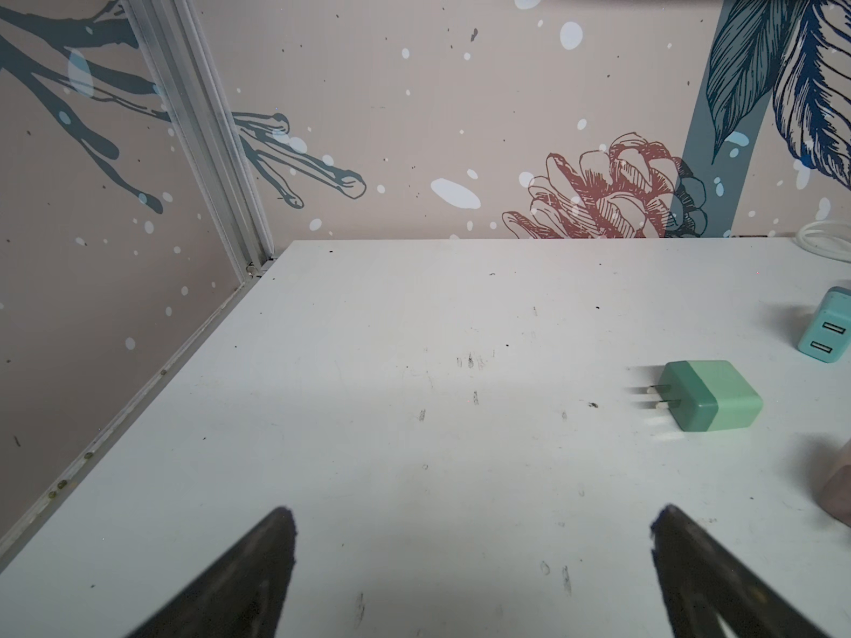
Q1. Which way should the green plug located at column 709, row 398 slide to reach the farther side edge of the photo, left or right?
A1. left

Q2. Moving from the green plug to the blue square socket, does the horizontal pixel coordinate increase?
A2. yes

